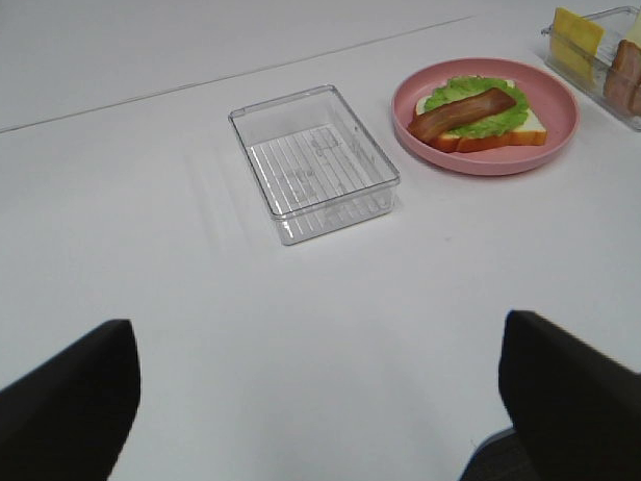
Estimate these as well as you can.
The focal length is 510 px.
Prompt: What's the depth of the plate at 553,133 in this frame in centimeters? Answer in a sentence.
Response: It's about 59.0 centimeters away.

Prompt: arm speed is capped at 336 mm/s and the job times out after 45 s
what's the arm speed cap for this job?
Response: 336 mm/s

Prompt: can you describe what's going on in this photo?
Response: a white tabletop has an empty see-through basket near the middle and a pink plate with bread, lettuce and a bacon strip on it. another clear container with yellow and brown items is partly visible at the top right. two dark gripper fingers show at the bottom corners.

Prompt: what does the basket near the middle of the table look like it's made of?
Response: it looks like it's made of clear plastic.

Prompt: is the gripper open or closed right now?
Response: it's open

